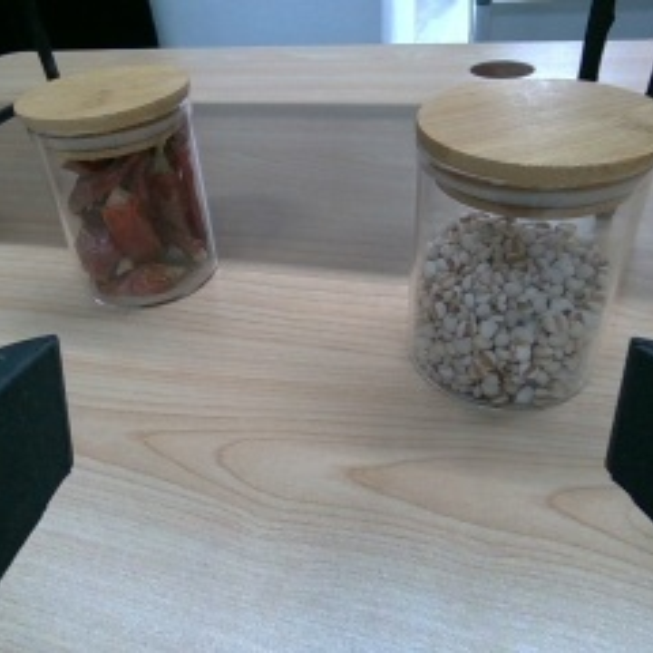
Measure the width of the grain jar from the image.
6.1 cm or so.
Tell me how long the grain jar is, end to end.
Roughly 10.5 cm at its longest.
